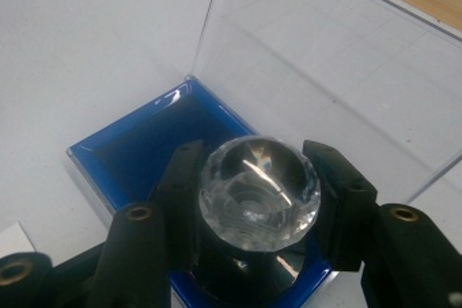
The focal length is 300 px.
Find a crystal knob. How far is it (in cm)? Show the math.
Position in the image: (258, 178)
Endpoints: (200, 194), (320, 194)
Size in the image = 320 − 200 = 120 px
True size ≈ 3.4 cm
Depth = focal length × true size / size in the image = 300 × 3.4 / 120 = 8.5 cm
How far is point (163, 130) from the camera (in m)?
0.17
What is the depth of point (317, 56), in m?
0.23
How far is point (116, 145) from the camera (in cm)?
15.9
